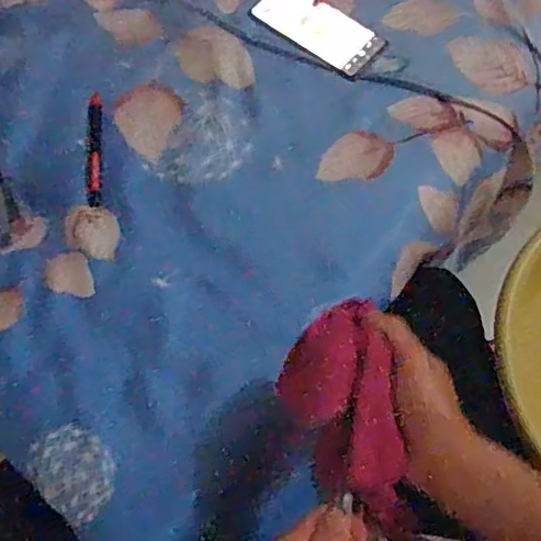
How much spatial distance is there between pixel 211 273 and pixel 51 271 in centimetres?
15.4

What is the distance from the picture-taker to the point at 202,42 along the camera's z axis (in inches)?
28.77

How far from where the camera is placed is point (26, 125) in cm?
67.7

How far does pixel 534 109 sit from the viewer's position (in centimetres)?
72.6

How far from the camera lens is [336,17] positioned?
74.4 cm

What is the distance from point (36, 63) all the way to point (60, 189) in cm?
18.3

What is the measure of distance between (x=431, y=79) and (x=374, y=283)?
26.2 centimetres

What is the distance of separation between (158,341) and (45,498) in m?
0.159

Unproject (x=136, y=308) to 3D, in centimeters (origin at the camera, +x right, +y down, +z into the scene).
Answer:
(-12.8, 3.5, 60.5)

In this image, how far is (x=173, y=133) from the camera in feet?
2.218

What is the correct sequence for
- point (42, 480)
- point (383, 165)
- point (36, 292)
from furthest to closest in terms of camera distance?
point (383, 165) → point (36, 292) → point (42, 480)

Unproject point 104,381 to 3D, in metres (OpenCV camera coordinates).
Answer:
(-0.150, 0.099, 0.575)

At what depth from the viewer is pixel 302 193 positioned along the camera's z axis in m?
0.659

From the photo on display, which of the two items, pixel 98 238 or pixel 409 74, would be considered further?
pixel 409 74

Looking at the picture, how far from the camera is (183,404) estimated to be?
22.45 inches

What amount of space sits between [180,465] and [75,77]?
0.453m

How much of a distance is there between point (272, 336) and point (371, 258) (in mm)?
130

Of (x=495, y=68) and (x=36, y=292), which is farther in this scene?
(x=495, y=68)

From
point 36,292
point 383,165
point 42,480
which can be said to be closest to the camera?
point 42,480

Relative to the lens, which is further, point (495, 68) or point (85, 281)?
point (495, 68)

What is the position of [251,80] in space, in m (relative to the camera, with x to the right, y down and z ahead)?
(-0.021, -0.221, 0.706)

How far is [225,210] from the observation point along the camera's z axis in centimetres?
64.6

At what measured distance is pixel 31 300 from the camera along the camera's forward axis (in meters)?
0.602
